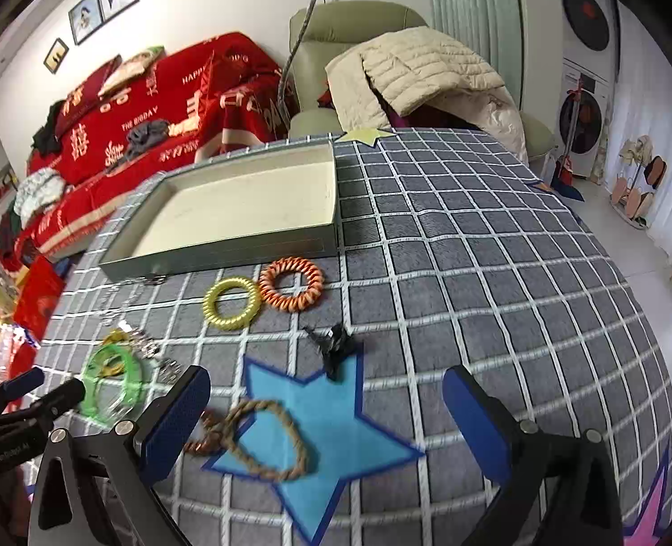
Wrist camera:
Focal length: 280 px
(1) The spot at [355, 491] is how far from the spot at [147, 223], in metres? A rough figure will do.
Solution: 0.43
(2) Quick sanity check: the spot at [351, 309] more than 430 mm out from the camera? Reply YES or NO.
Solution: NO
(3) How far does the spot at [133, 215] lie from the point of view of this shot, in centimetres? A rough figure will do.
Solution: 32
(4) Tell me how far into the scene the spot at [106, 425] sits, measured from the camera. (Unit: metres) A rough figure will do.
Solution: 0.15
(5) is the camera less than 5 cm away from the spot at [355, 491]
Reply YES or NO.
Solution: NO
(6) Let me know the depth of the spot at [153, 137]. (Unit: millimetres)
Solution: 1103
